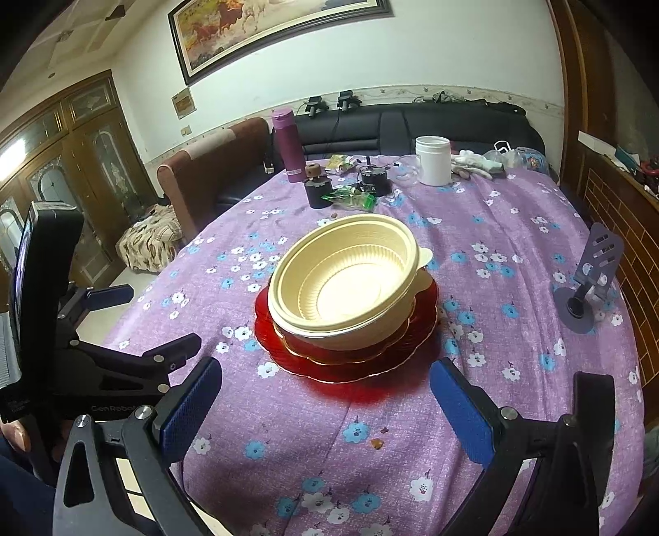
**Question:** What's the z-distance of the white jar at (x=433, y=161) from the camera?
1) 8.9 in 2) 19.2 in
**Answer:** 2

**Question:** What's the distance to the surface at (x=295, y=476) from the camera position?
1) 3.3 in 2) 7.1 in
**Answer:** 2

**Question:** Estimate how far from the lens the green wrapper at (x=350, y=198) is.
1) 45.9 in 2) 20.0 in 3) 30.3 in 4) 69.6 in
**Answer:** 2

**Question:** Which sits further from the lens, the purple flask at (x=286, y=144) or the black sofa at (x=412, y=123)?
1) the purple flask 2) the black sofa
**Answer:** 2

**Question:** Depth estimate for the surface at (x=484, y=278), please.
1) 12.1 in 2) 6.1 in 3) 47.7 in 4) 24.0 in
**Answer:** 1

**Question:** Quick one: depth of the surface at (x=153, y=187)?
1) 60.6 in 2) 194.3 in 3) 108.5 in
**Answer:** 3

